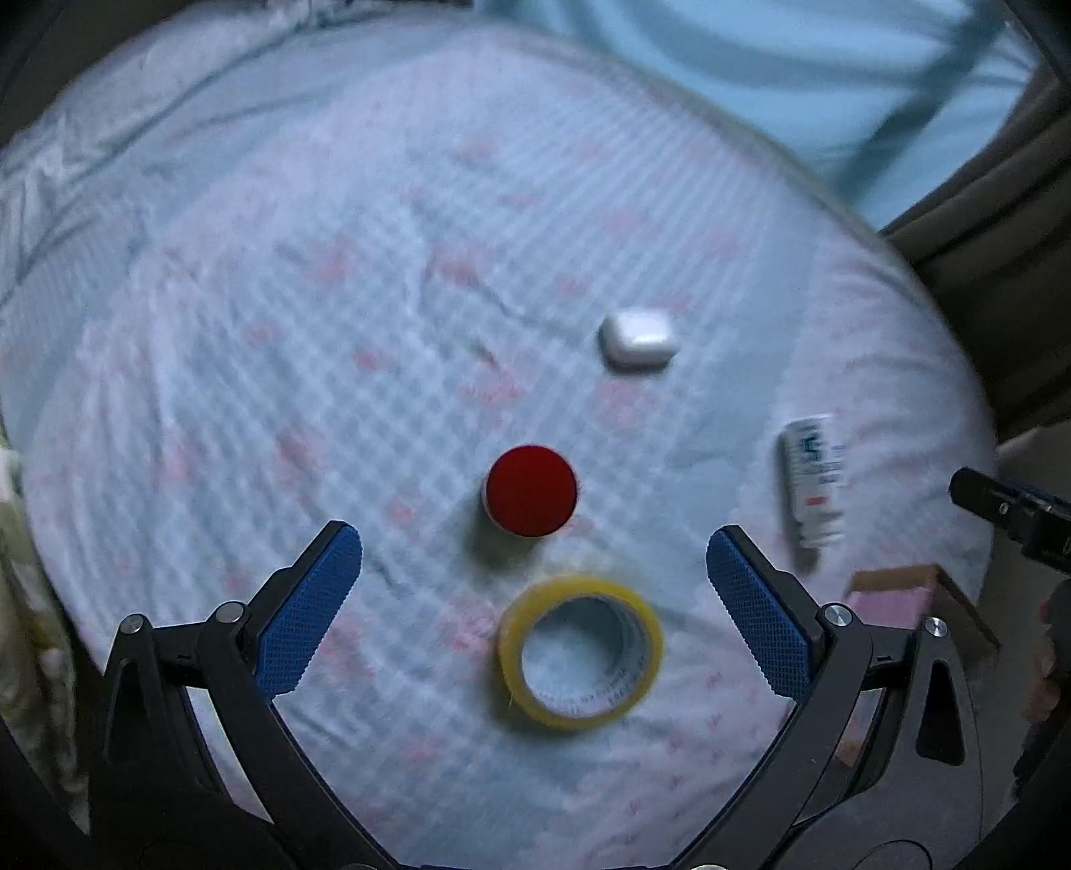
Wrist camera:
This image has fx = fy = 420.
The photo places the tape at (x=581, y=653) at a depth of 23.1 centimetres.
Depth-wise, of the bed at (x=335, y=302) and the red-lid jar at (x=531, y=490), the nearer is the red-lid jar.
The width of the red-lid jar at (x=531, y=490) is 5.2 centimetres.
